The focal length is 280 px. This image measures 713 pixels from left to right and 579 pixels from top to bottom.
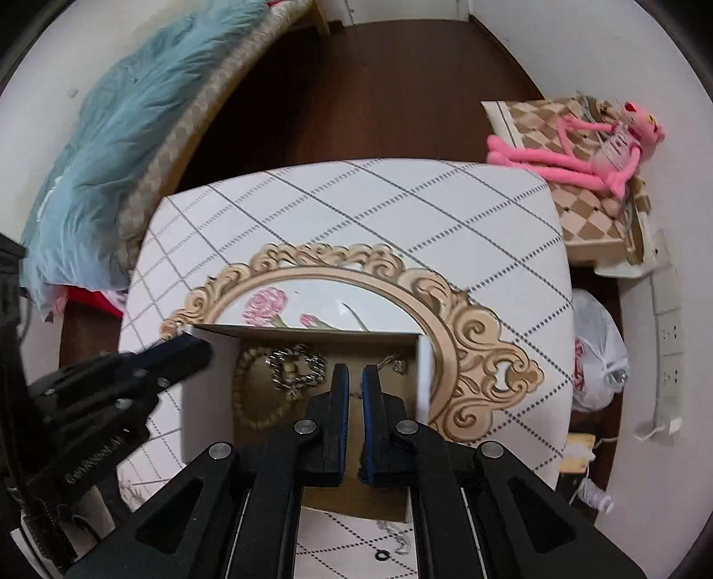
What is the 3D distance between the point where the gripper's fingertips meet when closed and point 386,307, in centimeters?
10.9

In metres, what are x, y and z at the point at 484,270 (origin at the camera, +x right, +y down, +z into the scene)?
(0.112, -0.028, 0.218)

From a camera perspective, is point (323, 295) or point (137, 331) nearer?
point (323, 295)

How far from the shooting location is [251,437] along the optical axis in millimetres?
223

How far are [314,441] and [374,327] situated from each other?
0.157 meters

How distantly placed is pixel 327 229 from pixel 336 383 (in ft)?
0.619

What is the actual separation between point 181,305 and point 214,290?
5.7 cm

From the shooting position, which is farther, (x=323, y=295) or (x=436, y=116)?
(x=436, y=116)

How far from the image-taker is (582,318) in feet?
1.470

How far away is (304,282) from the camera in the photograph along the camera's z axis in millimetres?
253

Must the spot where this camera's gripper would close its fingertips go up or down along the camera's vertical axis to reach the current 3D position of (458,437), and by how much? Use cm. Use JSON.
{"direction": "down", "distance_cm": 7.1}

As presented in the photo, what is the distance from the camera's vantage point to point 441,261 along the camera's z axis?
0.749 feet

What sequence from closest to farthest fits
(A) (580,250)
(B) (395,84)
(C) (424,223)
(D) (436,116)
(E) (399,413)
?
(E) (399,413) → (C) (424,223) → (A) (580,250) → (D) (436,116) → (B) (395,84)

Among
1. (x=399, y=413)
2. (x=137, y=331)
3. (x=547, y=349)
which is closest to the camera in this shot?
(x=399, y=413)

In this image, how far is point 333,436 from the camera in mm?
78

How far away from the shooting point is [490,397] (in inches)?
7.55

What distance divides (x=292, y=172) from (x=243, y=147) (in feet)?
3.084

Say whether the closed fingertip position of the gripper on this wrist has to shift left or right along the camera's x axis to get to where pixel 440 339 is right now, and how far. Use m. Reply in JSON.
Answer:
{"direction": "right", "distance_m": 0.068}

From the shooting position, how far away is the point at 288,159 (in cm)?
89.0

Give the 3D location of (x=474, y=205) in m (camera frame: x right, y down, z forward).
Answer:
(0.115, -0.094, 0.234)

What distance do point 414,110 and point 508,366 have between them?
1.022 meters

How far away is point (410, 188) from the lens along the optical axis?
0.253 m

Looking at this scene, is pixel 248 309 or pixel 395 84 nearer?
pixel 248 309

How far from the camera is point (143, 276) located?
318 millimetres

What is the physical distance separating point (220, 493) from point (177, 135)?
0.710 metres

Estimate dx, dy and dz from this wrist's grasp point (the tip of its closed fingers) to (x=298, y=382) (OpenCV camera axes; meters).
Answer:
(-0.049, 0.032, 0.096)

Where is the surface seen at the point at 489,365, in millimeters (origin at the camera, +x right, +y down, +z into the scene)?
(109, 50, 198)
